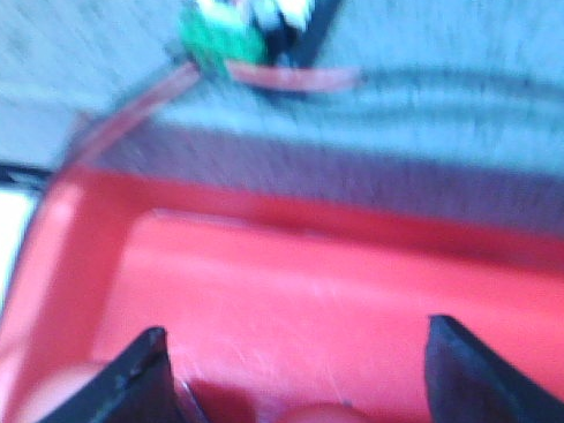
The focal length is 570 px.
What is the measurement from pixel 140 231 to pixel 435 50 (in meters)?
0.143

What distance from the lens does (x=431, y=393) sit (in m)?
0.109

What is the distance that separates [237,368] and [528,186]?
12.6 cm

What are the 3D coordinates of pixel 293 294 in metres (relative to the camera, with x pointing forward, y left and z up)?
(0.222, -0.005, -0.033)

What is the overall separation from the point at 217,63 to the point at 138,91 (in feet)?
0.074

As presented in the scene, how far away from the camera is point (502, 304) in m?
0.213

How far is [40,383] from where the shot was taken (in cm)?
20.1

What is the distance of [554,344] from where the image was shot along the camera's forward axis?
206mm

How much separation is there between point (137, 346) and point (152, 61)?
83 mm

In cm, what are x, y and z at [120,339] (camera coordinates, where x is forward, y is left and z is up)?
(22.3, 6.3, -5.0)

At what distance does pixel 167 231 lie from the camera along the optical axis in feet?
0.778

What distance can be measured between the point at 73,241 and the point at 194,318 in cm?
5.4

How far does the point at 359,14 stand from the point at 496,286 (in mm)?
120

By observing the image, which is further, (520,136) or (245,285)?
(245,285)

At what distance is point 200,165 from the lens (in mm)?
170

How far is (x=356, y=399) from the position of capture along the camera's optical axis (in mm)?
206

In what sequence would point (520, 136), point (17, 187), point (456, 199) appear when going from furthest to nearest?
1. point (17, 187)
2. point (456, 199)
3. point (520, 136)

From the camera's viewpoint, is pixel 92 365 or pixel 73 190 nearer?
pixel 92 365

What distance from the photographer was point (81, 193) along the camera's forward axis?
0.215m

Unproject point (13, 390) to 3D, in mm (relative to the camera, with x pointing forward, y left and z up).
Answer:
(193, 90, -60)

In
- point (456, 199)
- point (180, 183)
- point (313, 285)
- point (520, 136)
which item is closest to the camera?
point (520, 136)

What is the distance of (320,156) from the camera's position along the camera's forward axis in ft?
0.485
